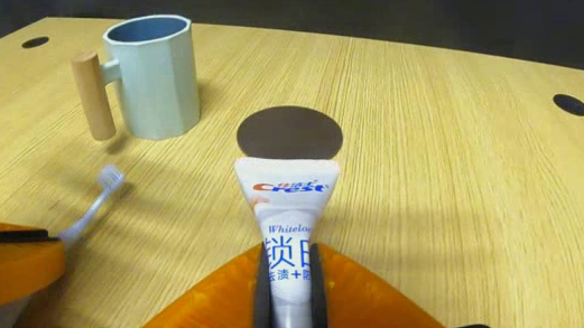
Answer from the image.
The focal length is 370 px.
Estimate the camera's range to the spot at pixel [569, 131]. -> 11.4 in
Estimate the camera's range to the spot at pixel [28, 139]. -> 10.8 in
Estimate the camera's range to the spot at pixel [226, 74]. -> 14.7 in
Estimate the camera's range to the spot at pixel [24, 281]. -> 5.2 in
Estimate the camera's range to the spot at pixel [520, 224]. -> 8.3 in
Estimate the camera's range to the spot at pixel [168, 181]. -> 9.8 in
